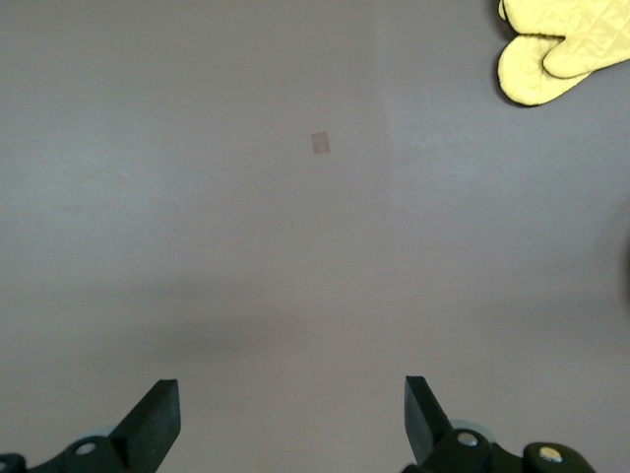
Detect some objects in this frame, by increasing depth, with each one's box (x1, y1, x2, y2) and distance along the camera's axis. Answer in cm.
yellow oven mitt: [499, 0, 630, 78]; 51.2 cm
yellow oven mitt: [498, 34, 589, 105]; 53.0 cm

